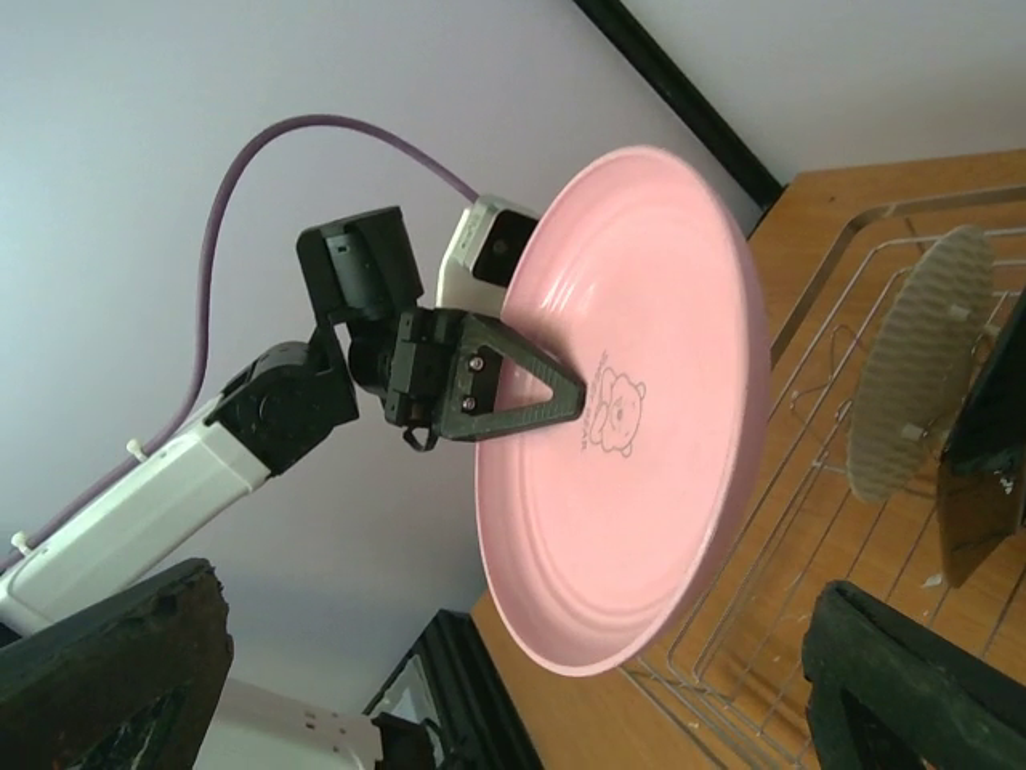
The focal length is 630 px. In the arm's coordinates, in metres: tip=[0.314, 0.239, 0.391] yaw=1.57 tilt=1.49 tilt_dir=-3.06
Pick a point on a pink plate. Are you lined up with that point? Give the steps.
Pink plate: at (611, 512)
Where the gripper would land if lowered vertically: below the image
Offset right in the image ≈ -0.051 m
Offset up in the image ≈ 0.119 m
Image right, in the arm's axes = (cos(yaw), sin(yaw)) = (cos(1.57), sin(1.57)) = (0.001, 1.000)
Image up, in the arm's axes = (-sin(yaw), cos(yaw)) = (-1.000, 0.001)
Move = offset right × image right + offset up × image up = -0.051 × (0.001, 1.000) + 0.119 × (-1.000, 0.001) = (-0.119, -0.051) m
New position = tip + move = (0.314, 0.239) + (-0.119, -0.051) = (0.195, 0.188) m
Distance to move = √((-0.119)² + (-0.051)²) = 0.129 m
Lined up (within 0.02 m)? 0.129 ≥ 0.02, so no
